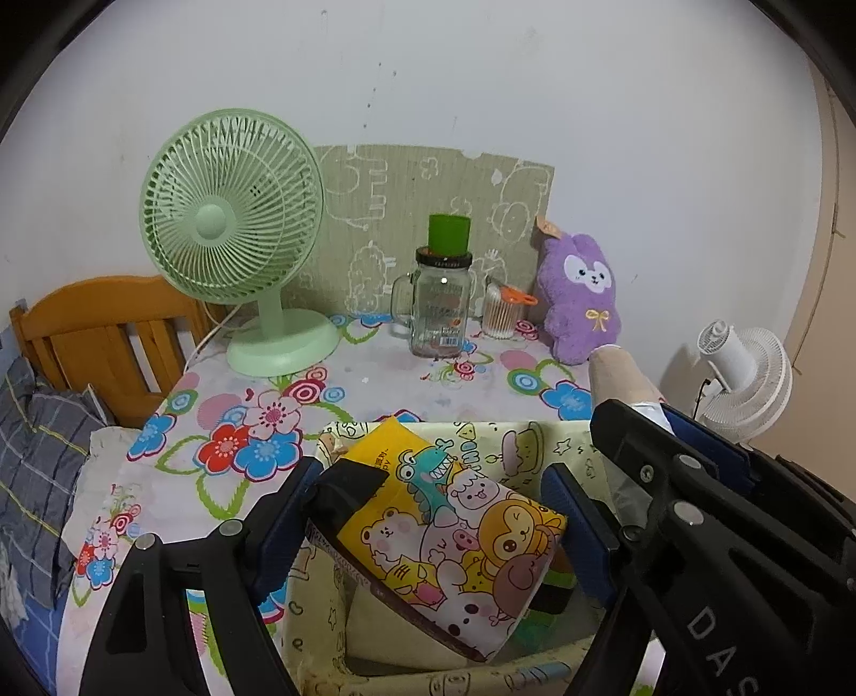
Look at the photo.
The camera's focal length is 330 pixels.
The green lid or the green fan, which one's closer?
the green fan
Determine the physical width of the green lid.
48 mm
